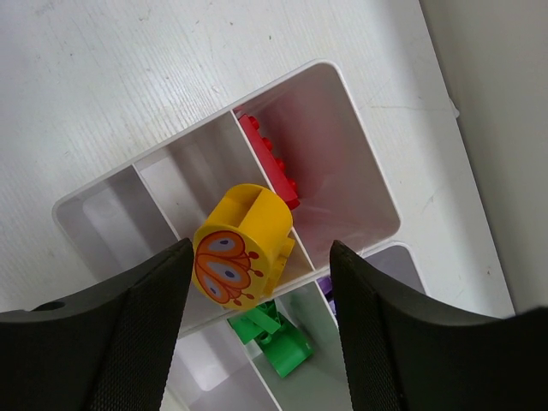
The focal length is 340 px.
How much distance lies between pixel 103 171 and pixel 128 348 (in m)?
0.187

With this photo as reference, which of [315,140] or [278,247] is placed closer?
[278,247]

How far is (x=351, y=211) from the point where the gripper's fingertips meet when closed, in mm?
76

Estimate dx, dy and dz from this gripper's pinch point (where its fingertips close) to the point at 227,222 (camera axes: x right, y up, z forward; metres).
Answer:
(-0.015, 0.011, 0.002)

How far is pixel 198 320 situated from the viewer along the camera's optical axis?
7.41 inches

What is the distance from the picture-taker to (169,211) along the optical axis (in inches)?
10.03

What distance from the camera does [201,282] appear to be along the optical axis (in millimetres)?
174

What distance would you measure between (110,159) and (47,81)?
63 millimetres

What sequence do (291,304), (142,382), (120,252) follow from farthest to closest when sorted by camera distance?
(291,304)
(120,252)
(142,382)

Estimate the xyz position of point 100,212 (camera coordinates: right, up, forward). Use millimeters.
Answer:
(-124, -2, 237)

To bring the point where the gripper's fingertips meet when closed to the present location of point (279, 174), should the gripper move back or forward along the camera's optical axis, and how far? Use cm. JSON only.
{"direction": "forward", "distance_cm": 6.8}

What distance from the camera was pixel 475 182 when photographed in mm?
388

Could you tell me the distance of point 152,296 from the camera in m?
0.101

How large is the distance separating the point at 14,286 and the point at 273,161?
194mm

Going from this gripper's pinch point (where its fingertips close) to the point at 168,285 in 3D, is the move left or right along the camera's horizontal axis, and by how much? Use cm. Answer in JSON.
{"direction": "left", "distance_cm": 3.0}

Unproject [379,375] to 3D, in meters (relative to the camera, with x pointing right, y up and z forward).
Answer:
(0.025, -0.039, 0.080)

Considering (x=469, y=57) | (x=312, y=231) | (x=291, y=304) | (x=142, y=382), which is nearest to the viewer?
(x=142, y=382)

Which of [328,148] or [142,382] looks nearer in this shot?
[142,382]

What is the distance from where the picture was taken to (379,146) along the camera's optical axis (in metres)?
0.326

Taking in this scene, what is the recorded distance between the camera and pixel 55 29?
222 millimetres

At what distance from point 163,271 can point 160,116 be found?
0.173 metres

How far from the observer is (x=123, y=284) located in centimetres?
9.2

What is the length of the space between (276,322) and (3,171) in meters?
0.205

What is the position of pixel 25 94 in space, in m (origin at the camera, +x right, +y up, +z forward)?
(-0.164, 0.076, 0.218)

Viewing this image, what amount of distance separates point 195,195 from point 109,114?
0.275 feet

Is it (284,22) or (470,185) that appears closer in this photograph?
(284,22)

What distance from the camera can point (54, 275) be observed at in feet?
0.763
